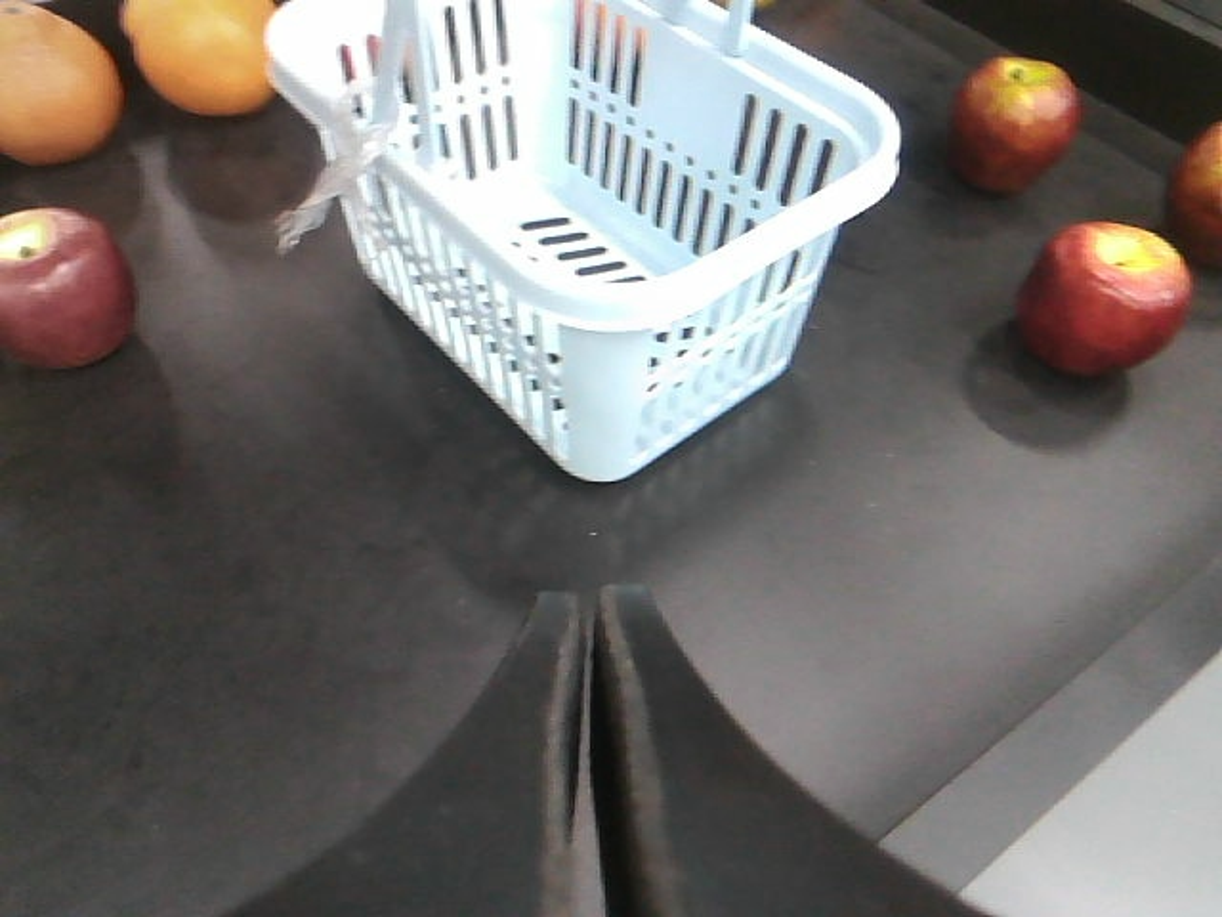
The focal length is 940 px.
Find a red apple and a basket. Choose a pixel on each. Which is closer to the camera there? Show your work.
Red apple: at (65, 276), depth: about 47.5 cm
Basket: at (600, 191), depth: about 58.7 cm
Comparison: 47.5 < 58.7
Closer: red apple
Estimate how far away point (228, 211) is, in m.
0.605
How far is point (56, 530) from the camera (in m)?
0.448
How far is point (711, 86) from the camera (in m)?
0.479
